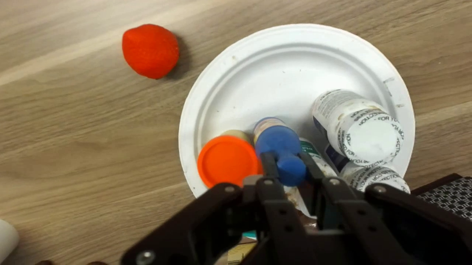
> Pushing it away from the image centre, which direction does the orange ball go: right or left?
left
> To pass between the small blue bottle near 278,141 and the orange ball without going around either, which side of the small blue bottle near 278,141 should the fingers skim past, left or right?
left
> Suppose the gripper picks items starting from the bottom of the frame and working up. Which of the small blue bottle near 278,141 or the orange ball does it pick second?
the orange ball
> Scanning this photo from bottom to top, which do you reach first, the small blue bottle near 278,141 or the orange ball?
the small blue bottle
